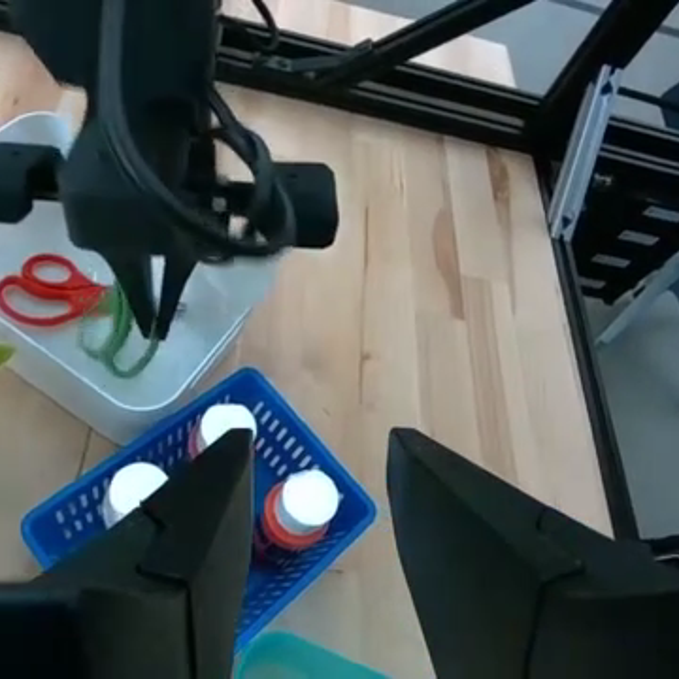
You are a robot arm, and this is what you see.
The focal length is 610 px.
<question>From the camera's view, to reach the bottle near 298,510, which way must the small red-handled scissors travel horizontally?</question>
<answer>right</answer>
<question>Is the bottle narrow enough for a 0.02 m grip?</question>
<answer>no</answer>
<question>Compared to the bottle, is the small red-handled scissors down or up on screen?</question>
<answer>up</answer>
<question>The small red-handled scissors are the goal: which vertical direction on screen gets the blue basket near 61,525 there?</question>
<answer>up</answer>
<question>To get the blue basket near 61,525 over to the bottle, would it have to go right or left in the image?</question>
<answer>right</answer>
